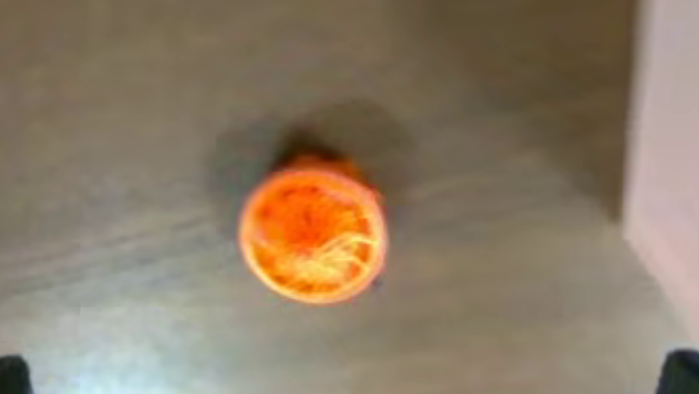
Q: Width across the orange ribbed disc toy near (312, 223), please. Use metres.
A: 0.052 m
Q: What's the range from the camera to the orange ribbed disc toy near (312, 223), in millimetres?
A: 239 mm
